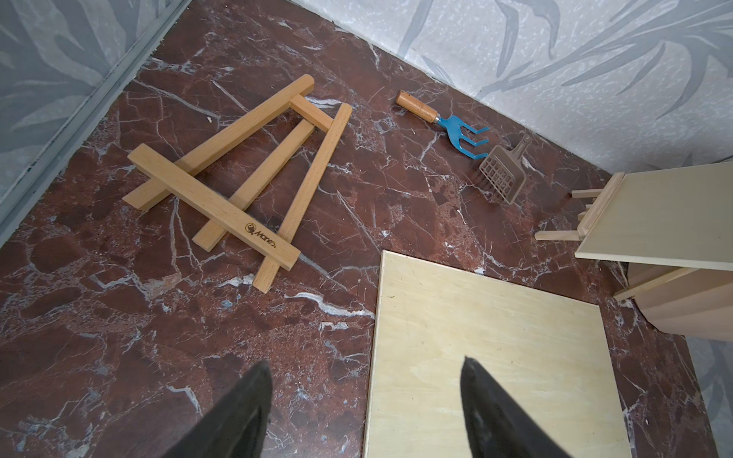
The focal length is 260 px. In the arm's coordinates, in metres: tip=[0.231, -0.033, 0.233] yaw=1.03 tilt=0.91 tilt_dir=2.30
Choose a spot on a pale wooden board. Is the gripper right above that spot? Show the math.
Pale wooden board: at (449, 313)
Spot straight below the gripper: (294, 349)
Gap right in the image ≈ 0.211 m
Gap up in the image ≈ 0.041 m
Image right, in the arm's axes = (cos(yaw), sin(yaw)) = (cos(1.03), sin(1.03)) = (0.515, 0.857)
Image up, in the arm's axes = (-sin(yaw), cos(yaw)) = (-0.857, 0.515)
Move = gap right * image right + gap up * image up = 0.211 * (0.515, 0.857) + 0.041 * (-0.857, 0.515) = (0.074, 0.202) m
New position = tip + move = (0.231, -0.033) + (0.074, 0.202) = (0.305, 0.169) m
Length of the move = sqrt(0.074^2 + 0.202^2) = 0.215 m
Lined up (within 0.02 m)? 0.215 >= 0.02, so no
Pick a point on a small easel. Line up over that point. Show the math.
Small easel: at (171, 175)
Spot straight below the gripper: (294, 349)
Gap right in the image ≈ -0.142 m
Gap up in the image ≈ 0.156 m
Image right, in the arm's axes = (cos(yaw), sin(yaw)) = (cos(1.03), sin(1.03)) = (0.515, 0.857)
Image up, in the arm's axes = (-sin(yaw), cos(yaw)) = (-0.857, 0.515)
Move = gap right * image right + gap up * image up = -0.142 * (0.515, 0.857) + 0.156 * (-0.857, 0.515) = (-0.207, -0.041) m
New position = tip + move = (0.231, -0.033) + (-0.207, -0.041) = (0.024, -0.074) m
Length of the move = sqrt((-0.207)^2 + (-0.041)^2) = 0.211 m
Lined up before moving (within 0.02 m)? 0.211 >= 0.02, so no
